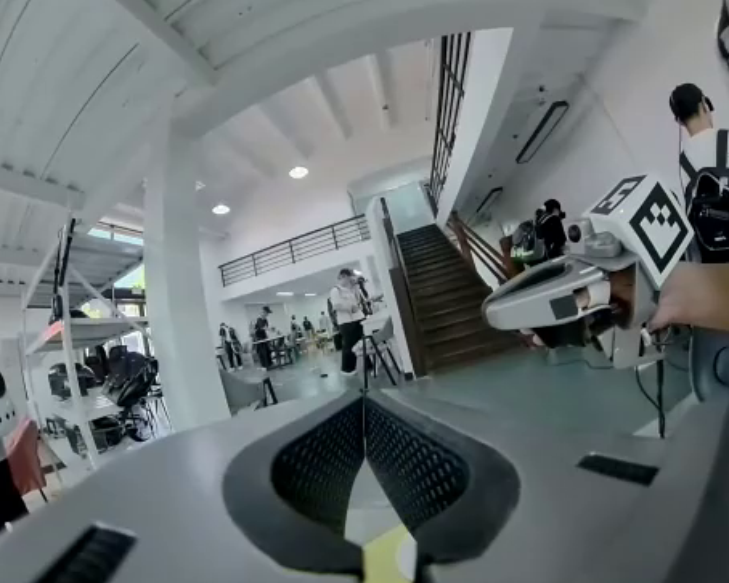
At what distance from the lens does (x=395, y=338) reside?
8.868 ft

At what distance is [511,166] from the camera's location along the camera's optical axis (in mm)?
3121

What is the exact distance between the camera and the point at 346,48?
3.139 ft

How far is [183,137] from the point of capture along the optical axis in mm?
1123

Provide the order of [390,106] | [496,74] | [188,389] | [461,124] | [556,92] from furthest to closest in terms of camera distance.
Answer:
[390,106] > [461,124] > [556,92] > [496,74] > [188,389]

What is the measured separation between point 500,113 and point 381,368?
122.70 inches

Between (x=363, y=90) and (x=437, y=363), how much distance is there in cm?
569.0

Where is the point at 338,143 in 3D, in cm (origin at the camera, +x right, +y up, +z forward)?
(-77.6, 423.3, 617.2)

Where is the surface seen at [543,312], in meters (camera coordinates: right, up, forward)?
(0.157, -0.021, 0.185)

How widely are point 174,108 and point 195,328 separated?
55.81 inches

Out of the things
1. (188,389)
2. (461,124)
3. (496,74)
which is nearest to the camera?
(188,389)

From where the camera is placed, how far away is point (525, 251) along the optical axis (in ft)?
6.670

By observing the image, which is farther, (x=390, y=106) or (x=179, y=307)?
(x=390, y=106)

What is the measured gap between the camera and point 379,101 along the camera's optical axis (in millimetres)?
4743

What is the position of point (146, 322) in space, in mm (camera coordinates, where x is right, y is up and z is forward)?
(-1196, -194, 1077)

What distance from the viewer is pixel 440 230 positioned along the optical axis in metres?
5.648

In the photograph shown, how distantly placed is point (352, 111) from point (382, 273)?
15.908 feet

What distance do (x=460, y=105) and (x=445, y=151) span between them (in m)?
1.355

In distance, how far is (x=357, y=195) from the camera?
257.30 inches

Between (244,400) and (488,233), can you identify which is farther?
(488,233)

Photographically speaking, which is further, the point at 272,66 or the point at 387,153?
the point at 387,153

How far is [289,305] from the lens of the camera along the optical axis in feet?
21.810

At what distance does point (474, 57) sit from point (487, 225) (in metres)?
4.189
